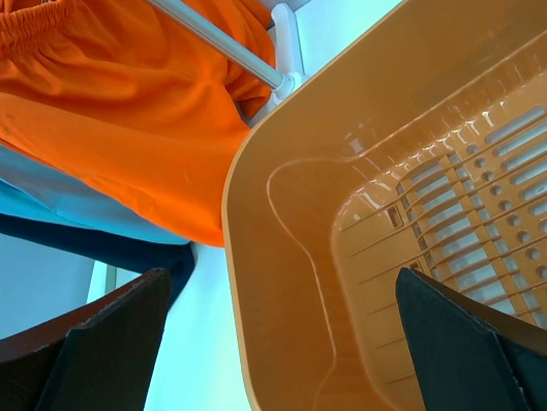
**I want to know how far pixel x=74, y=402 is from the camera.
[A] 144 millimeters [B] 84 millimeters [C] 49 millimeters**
[B] 84 millimeters

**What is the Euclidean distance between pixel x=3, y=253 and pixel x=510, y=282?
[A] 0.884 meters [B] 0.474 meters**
[A] 0.884 meters

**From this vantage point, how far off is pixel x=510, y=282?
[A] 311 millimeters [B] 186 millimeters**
[A] 311 millimeters

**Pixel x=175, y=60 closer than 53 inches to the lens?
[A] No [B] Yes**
[B] Yes

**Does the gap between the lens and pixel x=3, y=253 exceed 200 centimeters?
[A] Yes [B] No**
[B] No

